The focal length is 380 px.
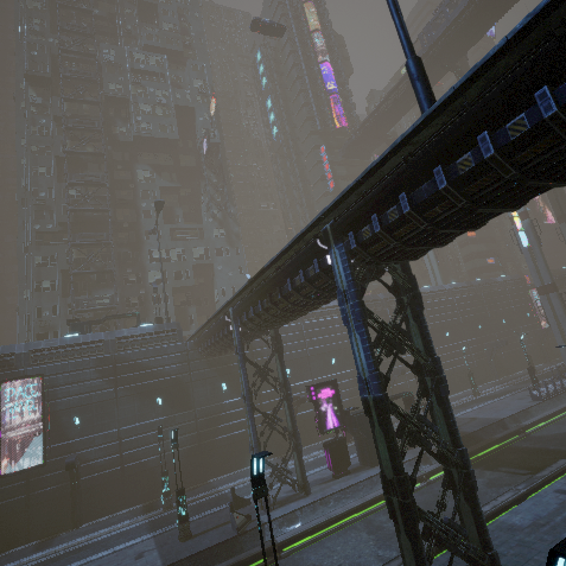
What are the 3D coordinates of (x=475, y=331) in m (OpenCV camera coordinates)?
(27.12, 6.74, 51.33)

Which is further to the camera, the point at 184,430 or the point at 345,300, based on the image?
the point at 184,430

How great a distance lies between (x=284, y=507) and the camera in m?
22.9

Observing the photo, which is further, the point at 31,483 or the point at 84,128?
the point at 84,128

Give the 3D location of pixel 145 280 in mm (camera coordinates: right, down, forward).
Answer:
(-17398, -509, 51045)

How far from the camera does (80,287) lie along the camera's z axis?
49.5m

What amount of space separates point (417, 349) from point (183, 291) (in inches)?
1768

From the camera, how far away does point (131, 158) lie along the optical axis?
5485cm

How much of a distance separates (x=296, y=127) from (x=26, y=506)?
6373 cm

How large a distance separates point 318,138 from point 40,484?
58.7 metres

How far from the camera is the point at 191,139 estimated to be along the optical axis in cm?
5929

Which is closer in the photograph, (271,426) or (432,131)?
(432,131)

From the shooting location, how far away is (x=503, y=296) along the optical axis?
182ft

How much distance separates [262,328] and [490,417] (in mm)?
22035

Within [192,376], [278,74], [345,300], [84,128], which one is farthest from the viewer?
[278,74]

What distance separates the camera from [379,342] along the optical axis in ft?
43.6

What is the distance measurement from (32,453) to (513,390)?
144 ft

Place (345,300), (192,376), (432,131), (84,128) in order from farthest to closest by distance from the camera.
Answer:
(84,128) → (192,376) → (345,300) → (432,131)

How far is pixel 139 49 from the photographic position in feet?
198

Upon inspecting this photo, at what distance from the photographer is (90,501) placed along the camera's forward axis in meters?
31.4

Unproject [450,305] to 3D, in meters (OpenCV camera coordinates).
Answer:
(23.27, 3.03, 50.65)

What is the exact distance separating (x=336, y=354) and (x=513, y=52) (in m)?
37.9

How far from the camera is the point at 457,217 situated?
967cm
